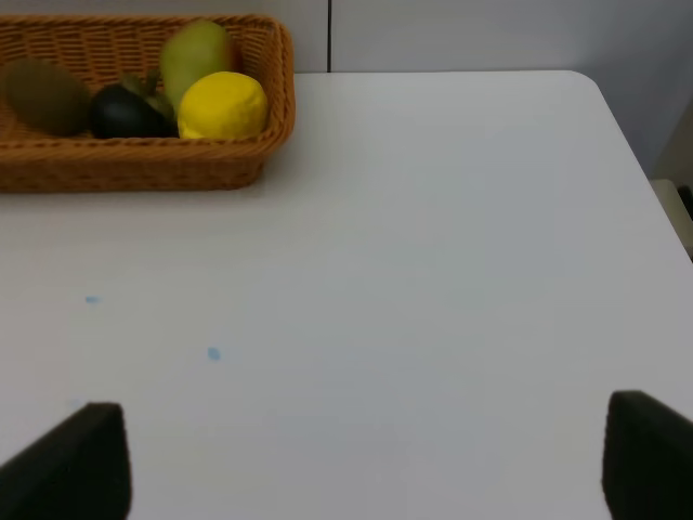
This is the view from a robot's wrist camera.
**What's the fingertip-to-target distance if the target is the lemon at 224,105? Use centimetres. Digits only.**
42.8

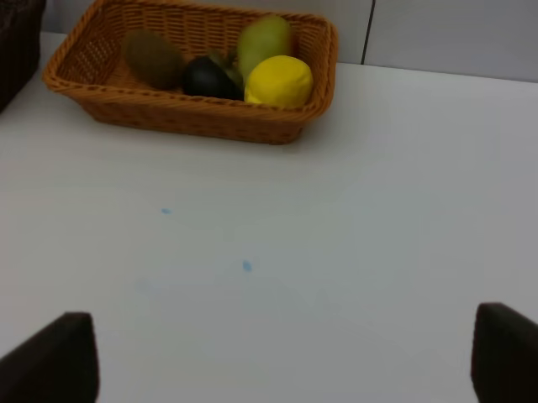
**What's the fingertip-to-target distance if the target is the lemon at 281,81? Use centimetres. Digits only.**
42.7

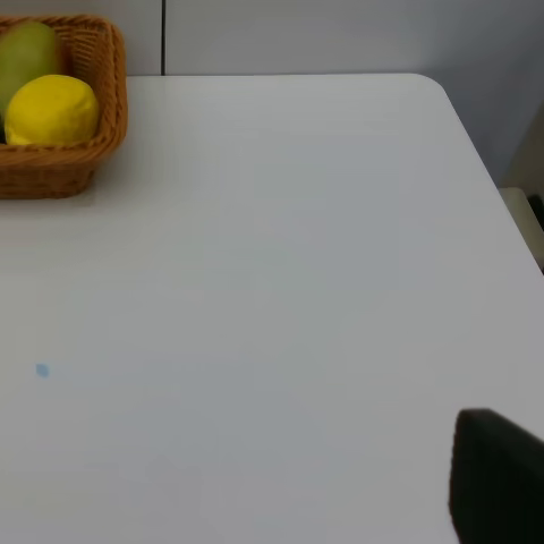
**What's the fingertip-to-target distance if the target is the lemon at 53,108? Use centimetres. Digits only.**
42.9

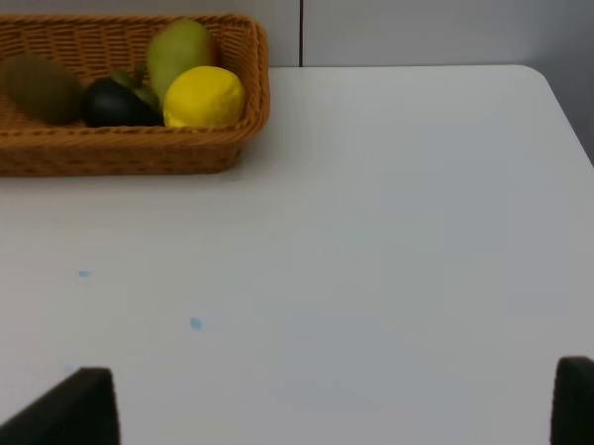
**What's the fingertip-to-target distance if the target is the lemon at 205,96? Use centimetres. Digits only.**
42.9

